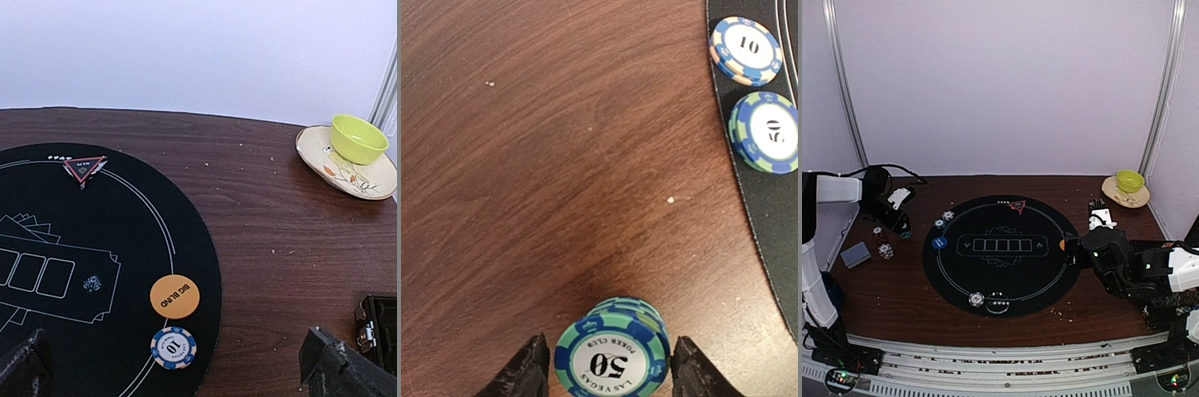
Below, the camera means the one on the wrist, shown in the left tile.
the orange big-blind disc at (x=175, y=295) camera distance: 281 millimeters
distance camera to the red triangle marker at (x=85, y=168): 398 millimeters
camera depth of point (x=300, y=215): 387 millimeters
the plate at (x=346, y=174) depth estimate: 451 millimeters
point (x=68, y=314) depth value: 253 millimeters
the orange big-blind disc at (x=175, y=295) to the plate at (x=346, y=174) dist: 344 millimeters
